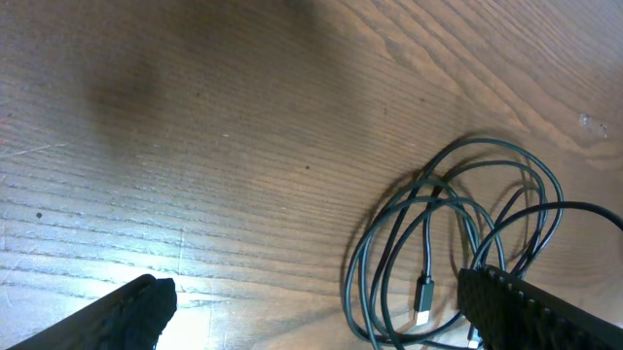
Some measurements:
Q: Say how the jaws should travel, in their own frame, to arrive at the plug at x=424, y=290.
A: Right 9.6 centimetres, then down 13.6 centimetres, then forward 12.9 centimetres
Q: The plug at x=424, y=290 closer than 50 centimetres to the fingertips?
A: Yes
